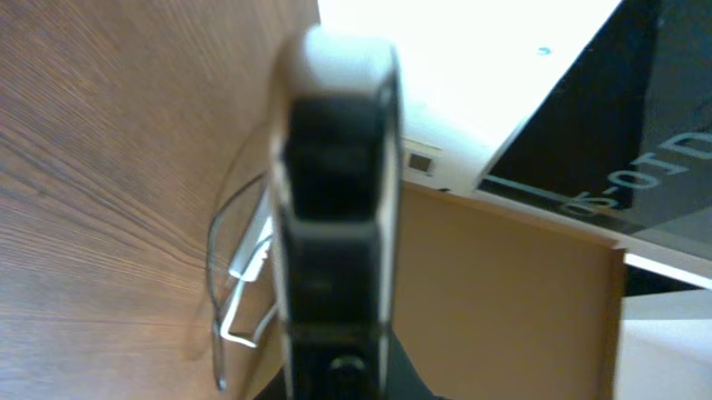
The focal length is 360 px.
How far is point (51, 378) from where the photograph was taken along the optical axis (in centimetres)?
28.1

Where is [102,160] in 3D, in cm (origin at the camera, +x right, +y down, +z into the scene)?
(-18.7, -3.0, 26.4)

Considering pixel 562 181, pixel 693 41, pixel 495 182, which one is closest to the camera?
pixel 693 41

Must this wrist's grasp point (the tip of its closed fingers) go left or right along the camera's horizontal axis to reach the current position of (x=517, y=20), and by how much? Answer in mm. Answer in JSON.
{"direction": "right", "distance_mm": 210}

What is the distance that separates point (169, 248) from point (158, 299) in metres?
0.060

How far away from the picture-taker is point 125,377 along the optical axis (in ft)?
1.213

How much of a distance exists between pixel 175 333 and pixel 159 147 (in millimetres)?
251

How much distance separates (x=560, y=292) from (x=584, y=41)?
68.7cm

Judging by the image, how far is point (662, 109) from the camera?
1.739 ft

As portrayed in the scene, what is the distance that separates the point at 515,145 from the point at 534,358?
52.3 cm

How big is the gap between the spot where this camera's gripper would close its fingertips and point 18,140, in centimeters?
23.2

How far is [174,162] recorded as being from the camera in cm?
34.1

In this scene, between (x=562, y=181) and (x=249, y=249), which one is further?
(x=562, y=181)

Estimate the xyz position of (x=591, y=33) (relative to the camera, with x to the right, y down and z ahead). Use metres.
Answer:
(0.296, -0.211, 0.451)

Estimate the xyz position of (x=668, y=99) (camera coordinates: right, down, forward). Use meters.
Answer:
(0.444, -0.145, 0.510)

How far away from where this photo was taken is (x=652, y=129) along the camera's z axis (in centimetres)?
57.1

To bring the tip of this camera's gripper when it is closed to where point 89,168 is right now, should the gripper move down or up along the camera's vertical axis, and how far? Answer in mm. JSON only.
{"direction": "up", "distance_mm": 57}

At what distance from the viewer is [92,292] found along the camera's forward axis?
0.963 ft

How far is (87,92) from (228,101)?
0.172 meters

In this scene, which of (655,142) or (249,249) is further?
(655,142)

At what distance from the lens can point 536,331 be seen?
888 millimetres

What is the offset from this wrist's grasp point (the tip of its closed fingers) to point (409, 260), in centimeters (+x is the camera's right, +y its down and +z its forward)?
(14.1, 12.4, 85.9)

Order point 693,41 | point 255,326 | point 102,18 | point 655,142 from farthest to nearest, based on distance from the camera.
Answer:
point 255,326 > point 655,142 > point 693,41 > point 102,18

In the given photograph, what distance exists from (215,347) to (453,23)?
1.979 feet

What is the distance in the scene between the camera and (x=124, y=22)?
246mm

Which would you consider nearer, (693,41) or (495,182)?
(693,41)

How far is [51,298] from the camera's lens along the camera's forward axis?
257 millimetres
